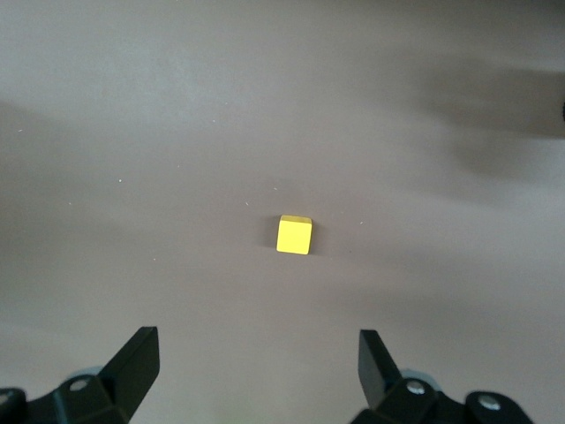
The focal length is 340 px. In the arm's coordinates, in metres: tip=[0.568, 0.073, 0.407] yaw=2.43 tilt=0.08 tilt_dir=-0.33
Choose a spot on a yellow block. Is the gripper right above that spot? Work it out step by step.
Yellow block: pixel (295, 229)
Going straight down, the gripper lands at: (293, 213)
Offset right in the picture ≈ 0.004 m
Offset up in the picture ≈ -0.017 m
Picture right, in the arm's axes = (cos(yaw), sin(yaw)) = (cos(2.43), sin(2.43)) = (-0.757, 0.653)
Picture up, in the arm's axes = (-sin(yaw), cos(yaw)) = (-0.653, -0.757)
Move = offset right × picture right + offset up × picture up = 0.004 × (-0.757, 0.653) + (-0.017) × (-0.653, -0.757) = (0.008, 0.015) m
Goal = tip + move = (0.568, 0.073) + (0.008, 0.015) = (0.576, 0.088) m
Length of the move = √(0.008² + 0.015²) = 0.017 m
Lined up (within 0.02 m)? 0.017 < 0.02, so yes
